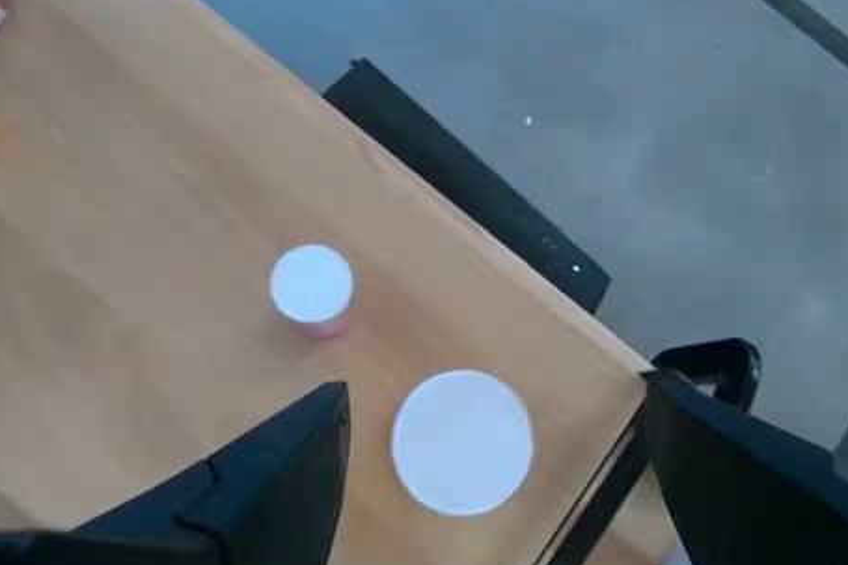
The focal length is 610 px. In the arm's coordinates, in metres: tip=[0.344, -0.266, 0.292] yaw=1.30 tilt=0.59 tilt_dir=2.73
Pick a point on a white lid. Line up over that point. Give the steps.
White lid: pixel (461, 429)
Where the gripper would land: (460, 418)
Offset right in the picture ≈ 0.000 m
Offset up in the picture ≈ -0.003 m
Picture right, in the arm's axes = (cos(yaw), sin(yaw)) = (cos(1.30), sin(1.30)) = (0.267, 0.964)
Picture up, in the arm's axes = (-sin(yaw), cos(yaw)) = (-0.964, 0.267)
Move = offset right × picture right + offset up × picture up = 0.000 × (0.267, 0.964) + (-0.003) × (-0.964, 0.267) = (0.003, -0.001) m
Goal = tip + move = (0.344, -0.266) + (0.003, -0.001) = (0.347, -0.267) m
Distance to move = √(0.003² + (-0.001)²) = 0.003 m
Lined up to begin with (within 0.02 m)? 0.003 < 0.02, so yes
